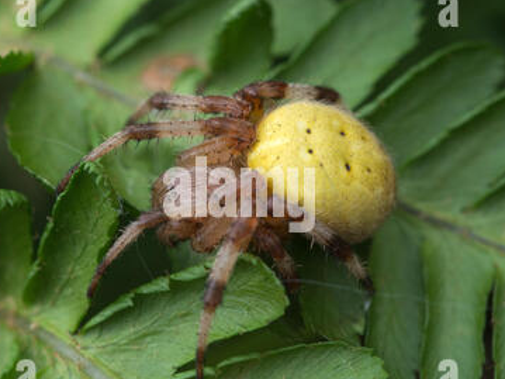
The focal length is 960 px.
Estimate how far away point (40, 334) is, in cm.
8.0
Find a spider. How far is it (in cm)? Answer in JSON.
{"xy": [262, 151], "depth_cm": 8.8}
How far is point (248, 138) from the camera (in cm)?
9.0
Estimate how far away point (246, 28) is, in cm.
9.1
